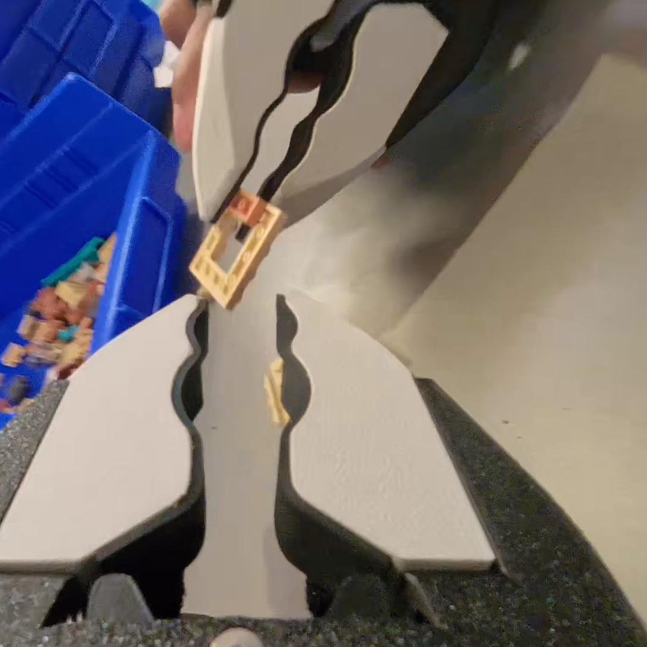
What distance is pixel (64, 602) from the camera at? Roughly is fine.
6 cm
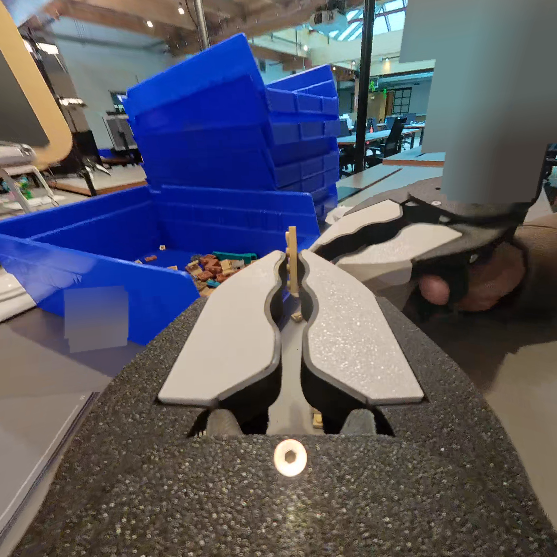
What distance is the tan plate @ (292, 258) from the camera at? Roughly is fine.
13 cm
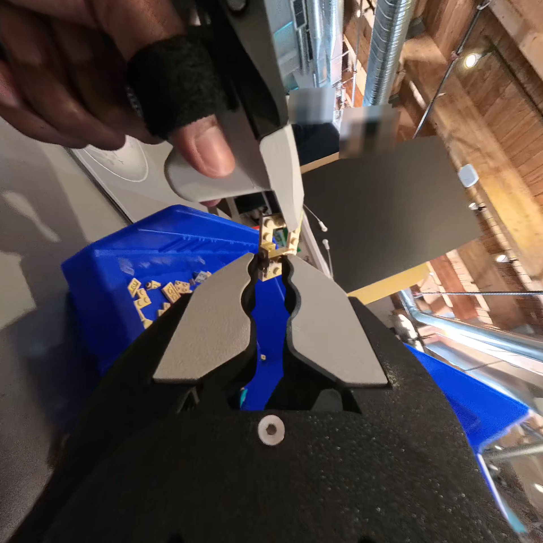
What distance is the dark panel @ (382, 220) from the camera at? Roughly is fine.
51 cm
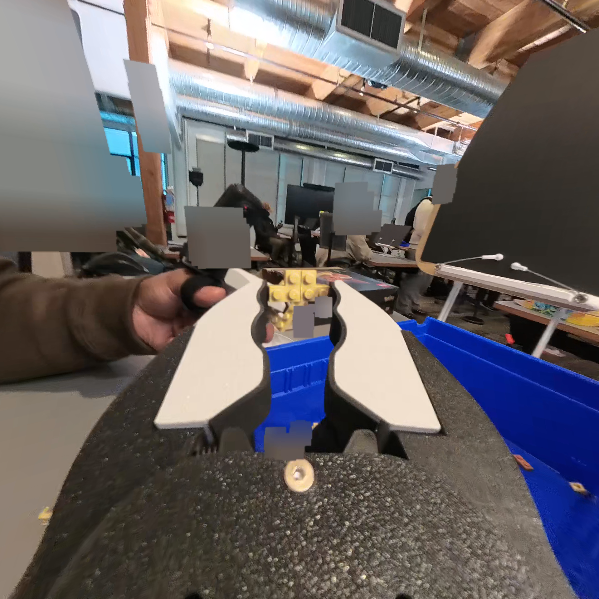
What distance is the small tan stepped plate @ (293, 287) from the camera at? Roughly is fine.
13 cm
